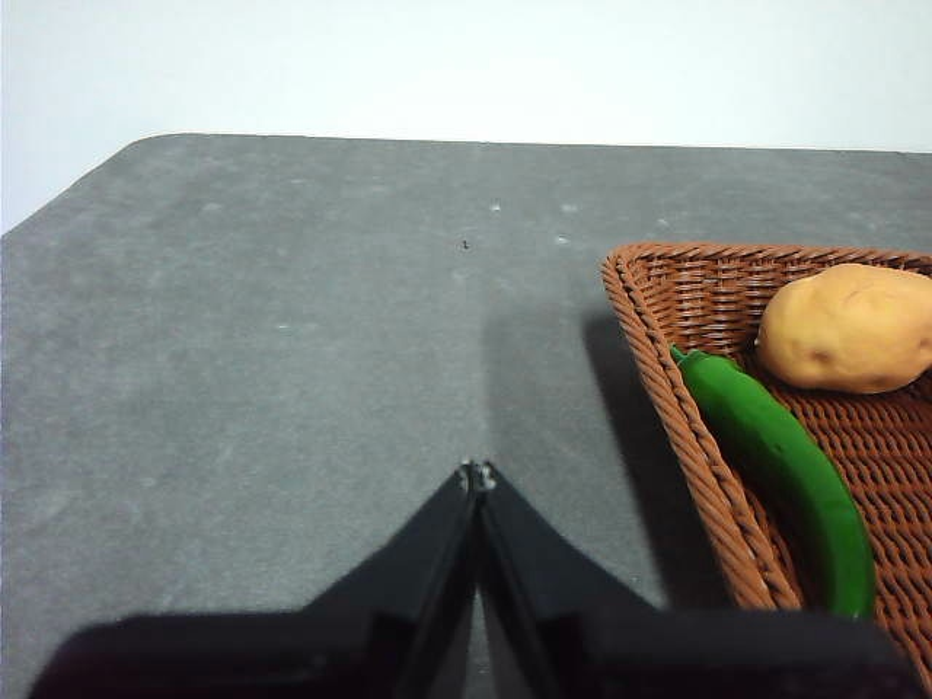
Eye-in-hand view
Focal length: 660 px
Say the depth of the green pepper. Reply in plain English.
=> Relative to the camera, the green pepper sits at a depth of 0.262 m.
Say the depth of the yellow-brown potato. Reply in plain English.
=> Relative to the camera, the yellow-brown potato sits at a depth of 0.309 m.
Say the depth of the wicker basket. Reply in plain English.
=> Relative to the camera, the wicker basket sits at a depth of 0.373 m.
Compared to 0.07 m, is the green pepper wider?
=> No.
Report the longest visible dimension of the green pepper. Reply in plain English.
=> Tip to tip, the green pepper measures about 0.124 m.
